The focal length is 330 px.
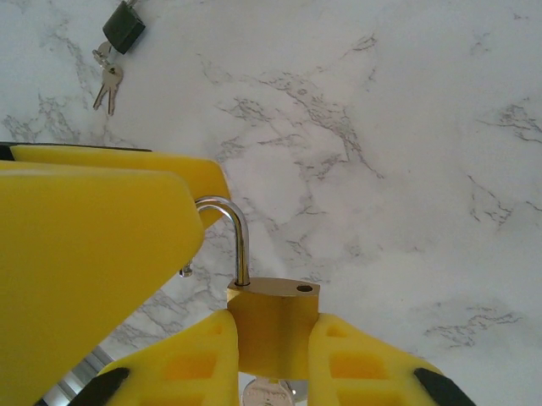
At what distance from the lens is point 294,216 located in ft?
0.670

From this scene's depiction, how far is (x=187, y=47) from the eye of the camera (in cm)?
24.1

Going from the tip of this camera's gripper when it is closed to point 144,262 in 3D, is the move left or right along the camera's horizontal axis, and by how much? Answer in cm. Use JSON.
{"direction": "left", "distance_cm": 2.0}

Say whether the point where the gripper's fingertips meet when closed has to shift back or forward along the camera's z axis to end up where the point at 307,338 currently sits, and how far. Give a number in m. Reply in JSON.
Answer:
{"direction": "back", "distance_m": 0.017}

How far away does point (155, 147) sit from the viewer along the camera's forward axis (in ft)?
0.814

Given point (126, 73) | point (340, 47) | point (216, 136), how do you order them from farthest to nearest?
point (126, 73)
point (216, 136)
point (340, 47)

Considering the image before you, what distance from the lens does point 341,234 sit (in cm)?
19.2

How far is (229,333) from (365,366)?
0.102 ft

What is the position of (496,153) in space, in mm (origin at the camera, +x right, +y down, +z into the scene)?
(113, -26, 165)

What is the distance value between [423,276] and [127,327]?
0.696ft

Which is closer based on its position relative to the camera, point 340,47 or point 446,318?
point 446,318

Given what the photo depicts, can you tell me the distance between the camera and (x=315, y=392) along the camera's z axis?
58mm

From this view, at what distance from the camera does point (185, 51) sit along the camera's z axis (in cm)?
24.2

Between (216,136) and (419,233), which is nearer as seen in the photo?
(419,233)

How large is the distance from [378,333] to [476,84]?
141 millimetres

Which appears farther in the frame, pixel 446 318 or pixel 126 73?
pixel 126 73

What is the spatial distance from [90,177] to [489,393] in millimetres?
200

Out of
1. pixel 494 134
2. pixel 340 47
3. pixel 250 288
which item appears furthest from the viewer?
pixel 340 47

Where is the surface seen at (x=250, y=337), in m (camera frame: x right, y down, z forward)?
(-0.005, 0.034, 0.086)

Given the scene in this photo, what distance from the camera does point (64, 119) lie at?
0.289m

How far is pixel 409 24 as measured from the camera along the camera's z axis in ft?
0.600

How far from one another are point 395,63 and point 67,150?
6.67 inches

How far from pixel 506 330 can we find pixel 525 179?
7.3cm

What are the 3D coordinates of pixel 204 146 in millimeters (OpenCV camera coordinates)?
(-46, -41, 231)

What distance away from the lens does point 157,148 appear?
24.7cm

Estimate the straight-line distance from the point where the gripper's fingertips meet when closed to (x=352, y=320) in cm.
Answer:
10.9

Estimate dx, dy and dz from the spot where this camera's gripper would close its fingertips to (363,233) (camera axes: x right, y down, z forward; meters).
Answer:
(0.052, -0.020, 0.095)
